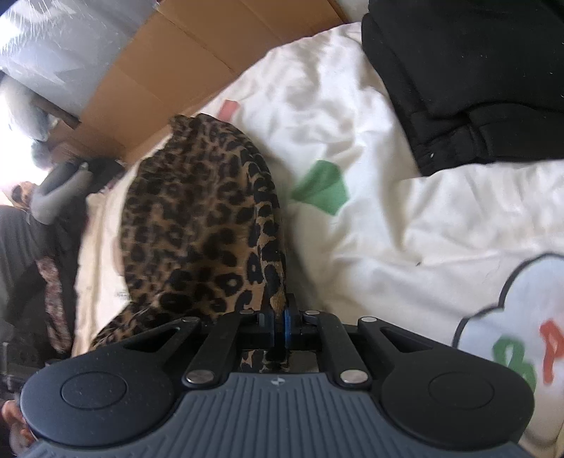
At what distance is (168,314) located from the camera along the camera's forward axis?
0.175 m

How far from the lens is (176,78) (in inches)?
17.67

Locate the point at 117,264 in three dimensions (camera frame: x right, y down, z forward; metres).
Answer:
(-0.301, 0.048, 0.423)

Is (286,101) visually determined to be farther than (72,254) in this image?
No

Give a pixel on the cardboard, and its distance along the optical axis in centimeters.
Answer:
[169,70], 42.8 centimeters

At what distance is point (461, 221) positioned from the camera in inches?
5.46

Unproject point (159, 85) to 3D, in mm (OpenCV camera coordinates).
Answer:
(-267, -343, 468)

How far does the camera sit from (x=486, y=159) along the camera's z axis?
0.438 ft

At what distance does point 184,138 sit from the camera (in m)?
0.329

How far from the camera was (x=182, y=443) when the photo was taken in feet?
0.122

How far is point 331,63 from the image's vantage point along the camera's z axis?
0.831 ft

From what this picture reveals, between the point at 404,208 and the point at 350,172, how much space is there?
0.171 ft

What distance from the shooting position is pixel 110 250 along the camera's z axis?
0.468 meters

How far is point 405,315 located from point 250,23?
17.64 inches

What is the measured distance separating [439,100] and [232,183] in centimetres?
17.3

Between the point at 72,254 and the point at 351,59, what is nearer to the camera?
the point at 351,59

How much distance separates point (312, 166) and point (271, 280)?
116mm

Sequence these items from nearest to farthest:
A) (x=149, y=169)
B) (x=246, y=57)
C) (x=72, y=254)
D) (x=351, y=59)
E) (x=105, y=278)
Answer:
1. (x=351, y=59)
2. (x=149, y=169)
3. (x=246, y=57)
4. (x=105, y=278)
5. (x=72, y=254)
